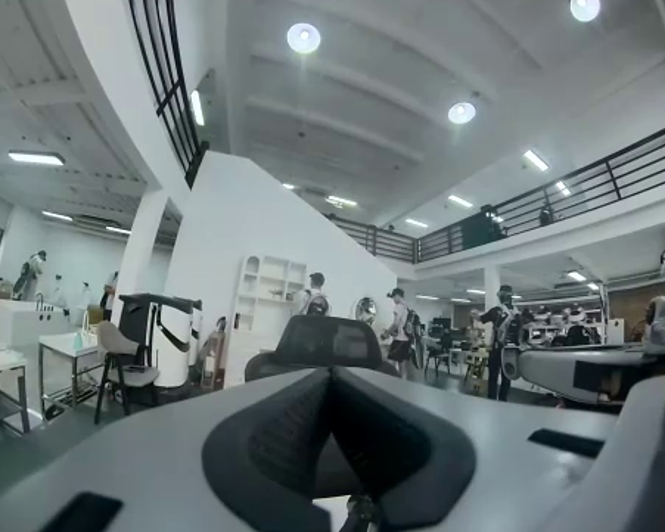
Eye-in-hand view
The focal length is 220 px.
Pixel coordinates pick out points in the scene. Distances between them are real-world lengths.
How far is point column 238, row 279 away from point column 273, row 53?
~4.86 m
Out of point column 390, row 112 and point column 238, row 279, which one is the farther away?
point column 390, row 112
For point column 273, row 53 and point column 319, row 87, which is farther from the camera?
point column 319, row 87
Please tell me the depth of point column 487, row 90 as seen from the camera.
~3.58 m
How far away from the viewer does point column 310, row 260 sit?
~3.73 m
